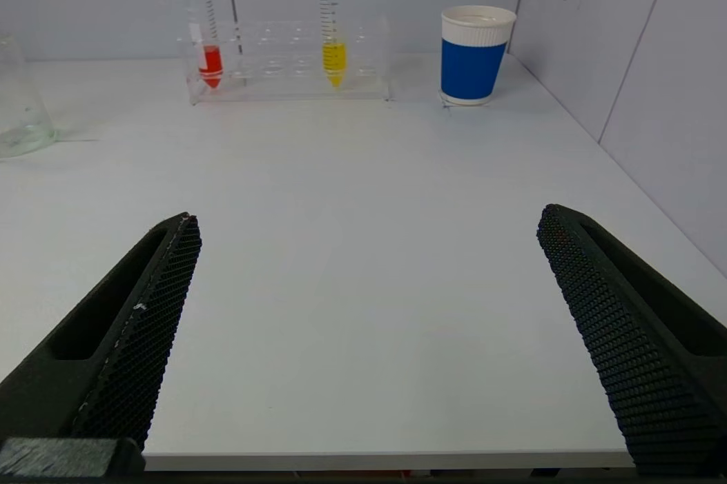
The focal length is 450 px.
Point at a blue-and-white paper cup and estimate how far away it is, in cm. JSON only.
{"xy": [477, 26], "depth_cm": 44.9}
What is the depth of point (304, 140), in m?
0.456
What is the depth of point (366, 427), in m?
0.221
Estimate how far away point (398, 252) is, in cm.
32.1
